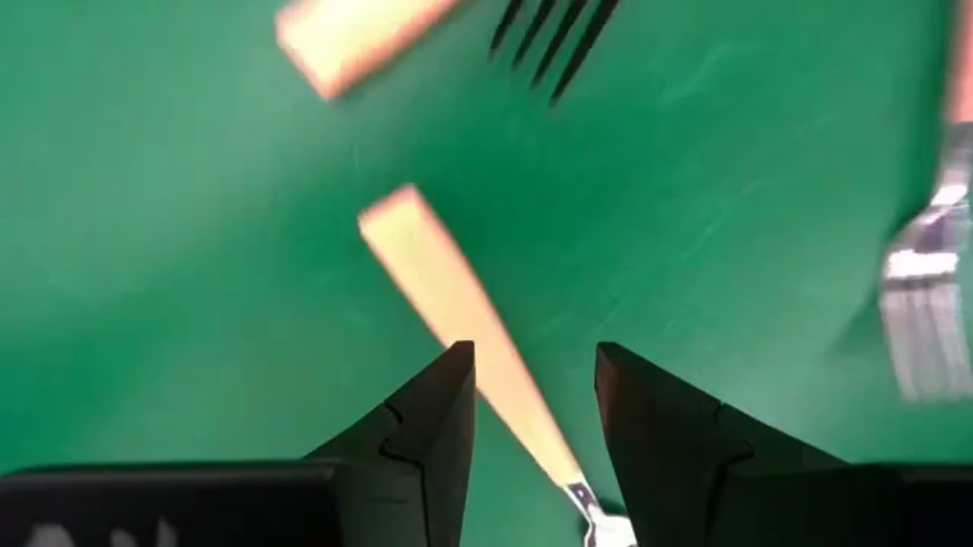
What's the horizontal offset of the orange-handled fork at pixel column 458, row 325 from the tool tip in this view (inches)? Count right as positive.
=> -0.8
tcp to the orange-handled fork at pixel column 458, row 325 along the approach axis, how far
(Unit: inches)
=> 1.8
